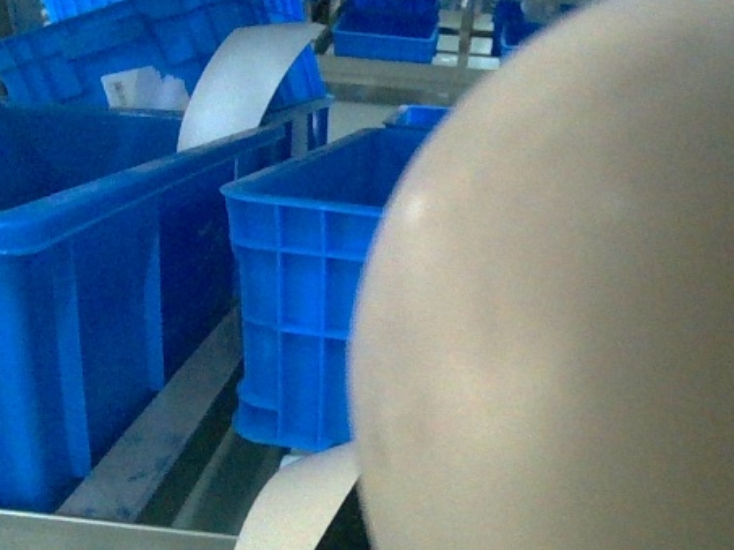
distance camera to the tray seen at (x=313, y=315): 38.3cm
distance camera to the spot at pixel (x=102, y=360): 37.8cm
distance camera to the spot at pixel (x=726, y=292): 4.7cm
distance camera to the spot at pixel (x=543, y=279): 5.3cm
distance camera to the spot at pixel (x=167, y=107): 79.5cm
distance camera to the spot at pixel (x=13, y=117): 75.4cm
